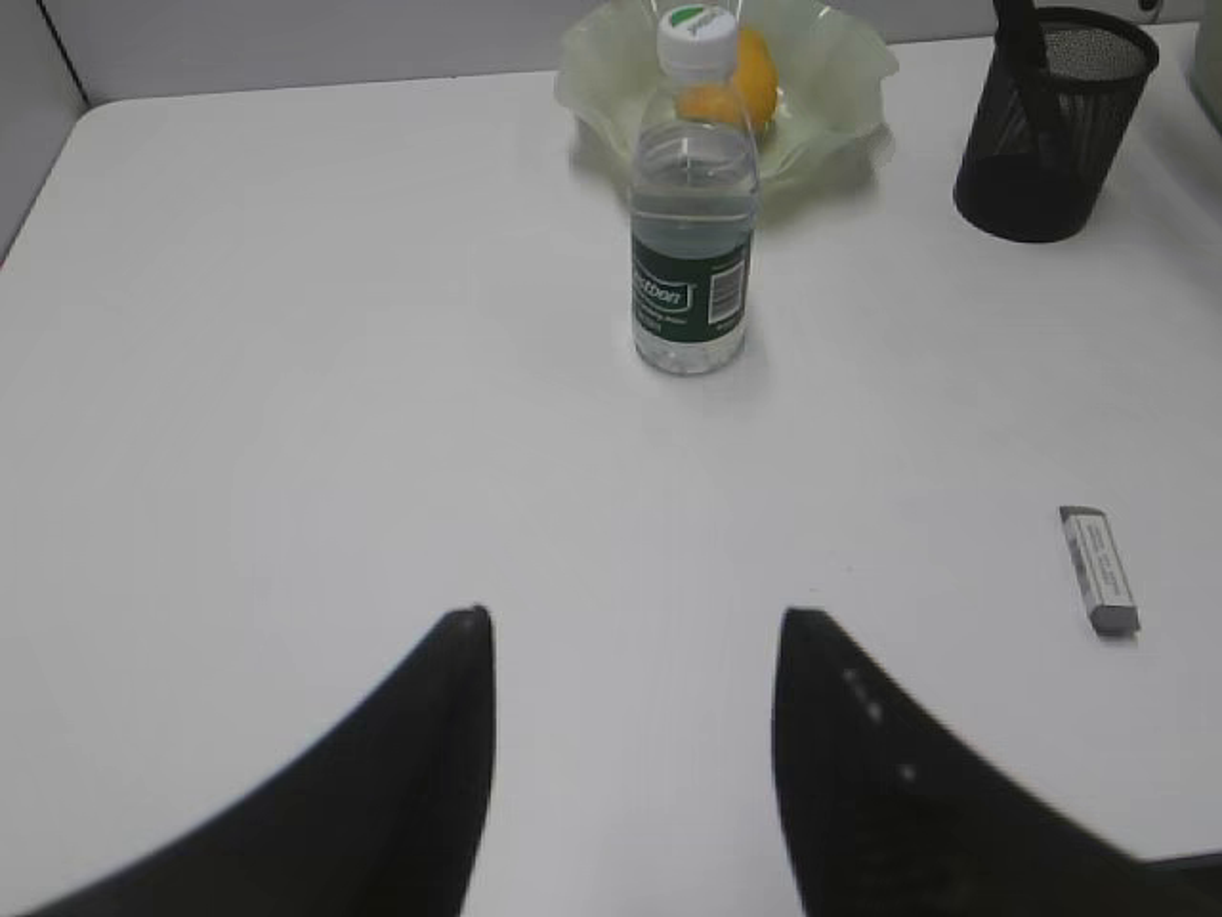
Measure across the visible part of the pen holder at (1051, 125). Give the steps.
True span ≈ 7.5 cm
Opposite edges: (983, 94), (1114, 152)
Apparent span = sqrt((1114 - 983)^2 + (152 - 94)^2) = 143 px
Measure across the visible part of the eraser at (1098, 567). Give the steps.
True span ≈ 5.7 cm
Opposite edges: (1080, 507), (1119, 635)
Apparent span = sqrt((1119 - 1080)^2 + (635 - 507)^2) = 134 px
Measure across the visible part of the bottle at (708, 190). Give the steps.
True span ≈ 5.5 cm
Opposite edges: (631, 190), (757, 190)
Apparent span = 757 - 631 = 126 px
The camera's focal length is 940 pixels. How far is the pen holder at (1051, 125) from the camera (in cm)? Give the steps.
Distance = focal length * true span / apparent span = 940 * 7.5 / 143 = 49.3 cm
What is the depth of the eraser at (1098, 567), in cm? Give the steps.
Distance = focal length * true span / apparent span = 940 * 5.7 / 134 = 40.0 cm
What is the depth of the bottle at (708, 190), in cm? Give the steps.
Distance = focal length * true span / apparent span = 940 * 5.5 / 126 = 41.0 cm
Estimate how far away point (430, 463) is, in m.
0.447
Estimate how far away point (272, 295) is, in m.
0.531
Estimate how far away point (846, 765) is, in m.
0.088
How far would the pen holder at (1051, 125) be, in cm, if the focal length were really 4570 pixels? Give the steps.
Distance = focal length * true span / apparent span = 4570 * 7.5 / 143 = 239.7 cm
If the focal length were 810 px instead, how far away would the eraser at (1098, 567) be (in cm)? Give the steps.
Distance = focal length * true span / apparent span = 810 * 5.7 / 134 = 34.5 cm
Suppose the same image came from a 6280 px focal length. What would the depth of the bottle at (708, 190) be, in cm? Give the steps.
Distance = focal length * true span / apparent span = 6280 * 5.5 / 126 = 274.1 cm
